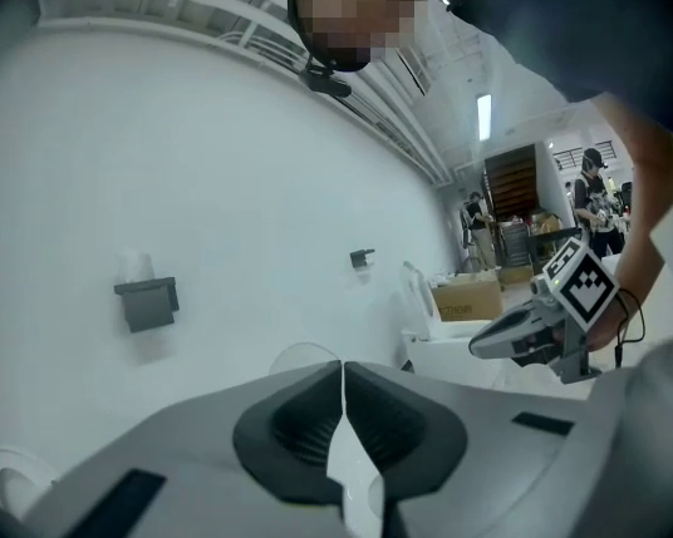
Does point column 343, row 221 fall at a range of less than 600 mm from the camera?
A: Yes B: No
B
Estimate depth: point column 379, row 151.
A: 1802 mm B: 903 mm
A
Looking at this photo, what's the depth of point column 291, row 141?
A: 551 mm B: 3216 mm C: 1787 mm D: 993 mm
D
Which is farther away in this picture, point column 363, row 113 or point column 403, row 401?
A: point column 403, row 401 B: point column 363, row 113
B
